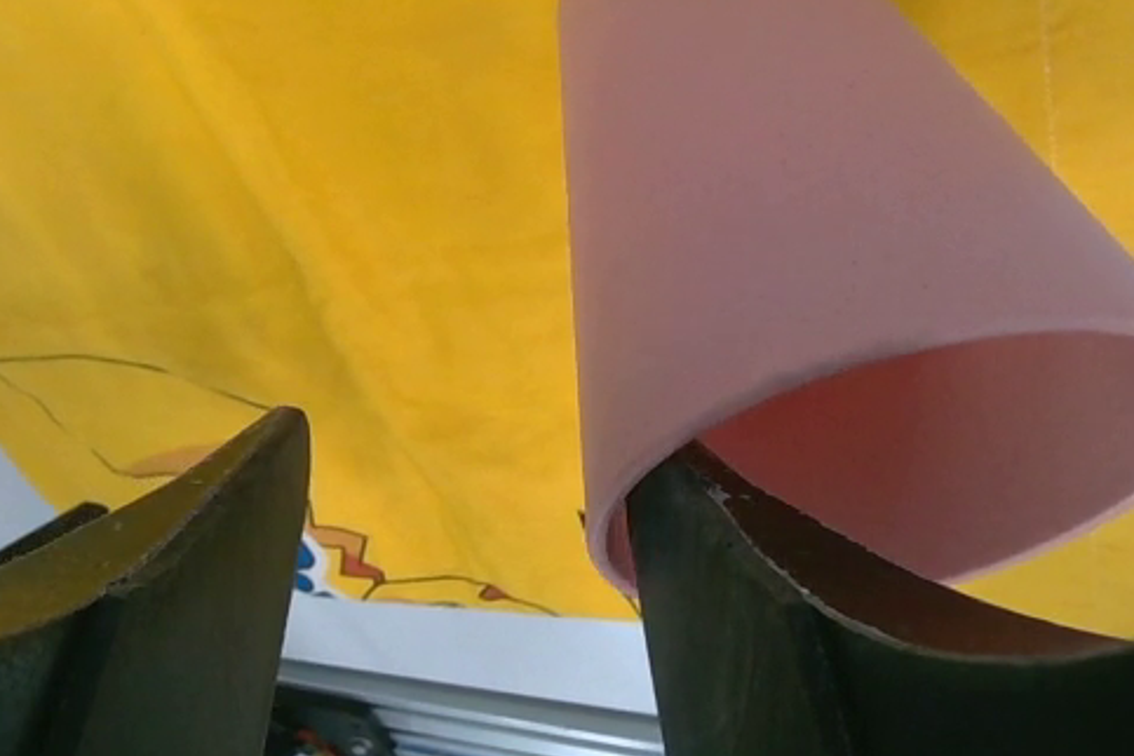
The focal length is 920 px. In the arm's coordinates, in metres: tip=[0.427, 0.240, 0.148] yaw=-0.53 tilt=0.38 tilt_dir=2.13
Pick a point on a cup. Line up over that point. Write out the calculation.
Cup: pixel (794, 186)
Spot straight below the gripper: (628, 76)
Gap right in the picture ≈ 0.041 m
Gap up in the picture ≈ 0.045 m (as if seen from straight overhead; perspective puts the point's pixel below the landing spot)
Picture right, in the arm's axes = (cos(yaw), sin(yaw)) = (cos(-0.53), sin(-0.53)) = (0.863, -0.506)
Picture up, in the arm's axes = (-sin(yaw), cos(yaw)) = (0.506, 0.863)
Move = gap right * picture right + gap up * picture up = 0.041 * (0.863, -0.506) + 0.045 * (0.506, 0.863) = (0.058, 0.018) m
Goal = tip + move = (0.427, 0.240) + (0.058, 0.018) = (0.485, 0.258) m
Distance to move = sqrt(0.058^2 + 0.018^2) = 0.061 m
Lined up before the move (within 0.02 m)? 0.061 >= 0.02, so no
